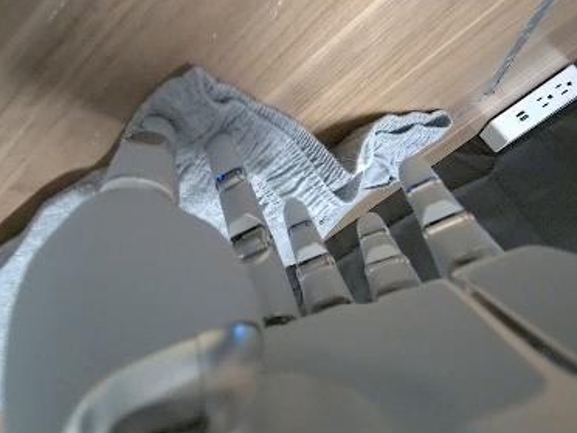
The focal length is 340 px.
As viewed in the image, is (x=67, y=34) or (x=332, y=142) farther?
(x=332, y=142)

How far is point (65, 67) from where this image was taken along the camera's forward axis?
104 millimetres

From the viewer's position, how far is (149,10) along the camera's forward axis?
0.355ft

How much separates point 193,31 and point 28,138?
0.07m

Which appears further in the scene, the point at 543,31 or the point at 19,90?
the point at 543,31

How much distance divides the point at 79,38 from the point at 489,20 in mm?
301

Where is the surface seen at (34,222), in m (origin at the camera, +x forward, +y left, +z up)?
(0.140, 0.116, -0.002)

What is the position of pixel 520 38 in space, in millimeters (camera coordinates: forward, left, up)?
(376, -217, 157)

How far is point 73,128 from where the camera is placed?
0.12 meters

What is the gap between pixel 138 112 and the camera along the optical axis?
135 mm

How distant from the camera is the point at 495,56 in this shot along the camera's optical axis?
0.38 metres

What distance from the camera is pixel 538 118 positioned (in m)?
0.68

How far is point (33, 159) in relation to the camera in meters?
0.12

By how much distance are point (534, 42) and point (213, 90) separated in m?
0.42

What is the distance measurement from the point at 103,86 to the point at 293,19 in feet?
0.28

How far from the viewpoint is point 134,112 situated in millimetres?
137

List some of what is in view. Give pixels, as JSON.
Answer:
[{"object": "gathered waistband", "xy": [262, 142]}]

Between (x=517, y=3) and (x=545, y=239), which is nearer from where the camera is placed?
(x=517, y=3)
